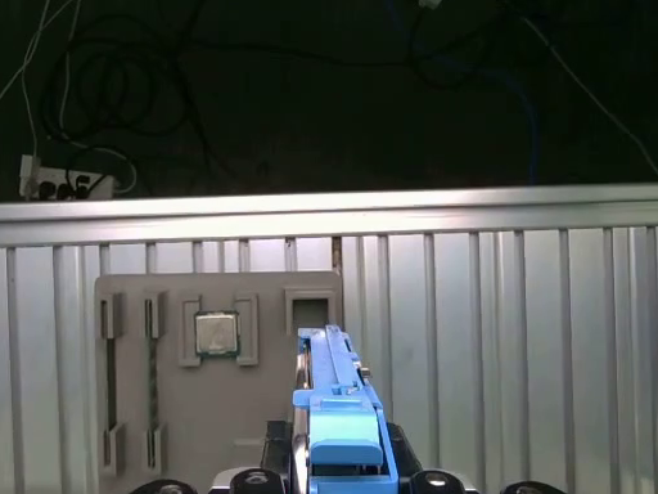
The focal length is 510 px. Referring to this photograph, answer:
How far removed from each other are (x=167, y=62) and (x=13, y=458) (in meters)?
1.05

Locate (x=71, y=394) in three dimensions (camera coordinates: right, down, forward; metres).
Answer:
(-0.221, 0.127, 0.423)

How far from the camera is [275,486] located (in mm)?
105

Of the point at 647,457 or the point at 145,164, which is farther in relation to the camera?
the point at 145,164

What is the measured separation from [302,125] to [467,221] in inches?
34.95

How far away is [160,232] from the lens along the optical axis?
428 millimetres

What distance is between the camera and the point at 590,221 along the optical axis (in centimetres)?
45.8

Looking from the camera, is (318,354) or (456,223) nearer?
(318,354)

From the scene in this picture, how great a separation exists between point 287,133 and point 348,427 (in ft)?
3.91

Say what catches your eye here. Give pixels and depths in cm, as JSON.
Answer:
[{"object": "ribbed metal worktop", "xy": [506, 315], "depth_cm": 45.3}, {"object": "grey fixture tray", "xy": [217, 431], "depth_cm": 42.4}, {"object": "processor chip", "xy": [217, 335], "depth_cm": 41.1}, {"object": "disk", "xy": [339, 441], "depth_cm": 12.0}]

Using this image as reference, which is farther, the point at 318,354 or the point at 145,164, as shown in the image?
the point at 145,164

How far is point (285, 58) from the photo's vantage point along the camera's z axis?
1.26 m

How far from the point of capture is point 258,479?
10.7 cm

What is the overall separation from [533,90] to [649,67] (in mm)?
315

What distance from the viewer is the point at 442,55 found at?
1.30 meters

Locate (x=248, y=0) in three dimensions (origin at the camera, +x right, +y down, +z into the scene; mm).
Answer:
(-201, -616, 1252)

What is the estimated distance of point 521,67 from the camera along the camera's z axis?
1.32 meters

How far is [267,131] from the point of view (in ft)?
4.14
